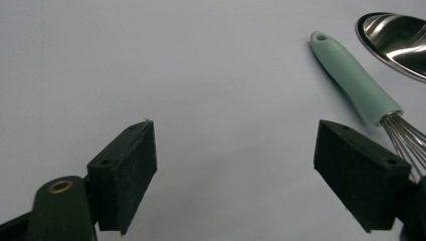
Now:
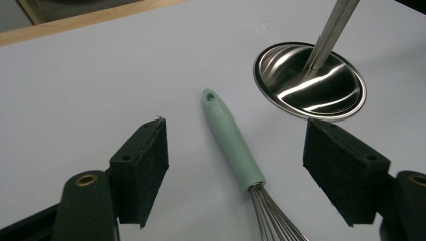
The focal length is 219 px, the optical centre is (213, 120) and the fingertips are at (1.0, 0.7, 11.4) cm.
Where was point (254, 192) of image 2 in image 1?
[388, 125]
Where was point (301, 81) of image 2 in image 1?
[416, 43]
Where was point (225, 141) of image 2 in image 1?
[345, 74]
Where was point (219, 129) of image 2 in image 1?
[336, 63]
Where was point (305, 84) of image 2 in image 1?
[422, 47]
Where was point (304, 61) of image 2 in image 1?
[418, 26]
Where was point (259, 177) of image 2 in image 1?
[393, 106]
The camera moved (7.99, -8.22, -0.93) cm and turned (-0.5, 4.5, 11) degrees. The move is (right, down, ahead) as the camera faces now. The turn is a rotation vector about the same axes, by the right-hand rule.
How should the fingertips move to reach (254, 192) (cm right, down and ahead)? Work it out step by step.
In image 1: (388, 125)
Lens distortion: small
With the camera's turn undone = (388, 125) rotated by (0.5, -4.5, -11) degrees = (359, 93)
Shift in x = 359 - 254 = 105 px
Pixels from centre = 359 - 213 = 146 px
Depth = (focal length * move right - pixels from centre * move ahead) / shift = (219 * 7.99 - 146 * (-0.93)) / 105 = (1749.81 - (-135.78)) / 105 = 1885.59 / 105 = 18.0 cm
Right of the camera = (x - centre x) * depth / focal length = (254 - 213) * 18.0 / 219 = 3.4 cm
Down from the camera = (y - centre y) * depth / focal length = (192 - 120) * 18.0 / 219 = 5.9 cm
From the fingertips = (right, down, depth) - fingertips = (3.4, 5.9, 18.0) - (1.0, 0.7, 11.4) = (2.4, 5.2, 6.6) cm
Between the fingers? no
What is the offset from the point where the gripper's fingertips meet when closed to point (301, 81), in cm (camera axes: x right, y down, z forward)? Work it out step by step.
In image 1: (416, 43)
Lens distortion: small
With the camera's turn undone = (416, 43) rotated by (0.5, -4.5, -11) degrees = (370, 12)
Shift in x = 370 - 301 = 69 px
Pixels from centre = 370 - 213 = 157 px
Depth = (focal length * move right - pixels from centre * move ahead) / shift = (219 * 7.99 - 157 * (-0.93)) / 69 = (1749.81 - (-146.01)) / 69 = 1895.82 / 69 = 27.5 cm
Right of the camera = (x - centre x) * depth / focal length = (301 - 213) * 27.5 / 219 = 11.1 cm
Down from the camera = (y - centre y) * depth / focal length = (81 - 120) * 27.5 / 219 = -4.9 cm
From the fingertips = (right, down, depth) - fingertips = (11.1, -4.9, 27.5) - (1.0, 0.7, 11.4) = (10.1, -5.6, 16.1) cm
Between the fingers? no
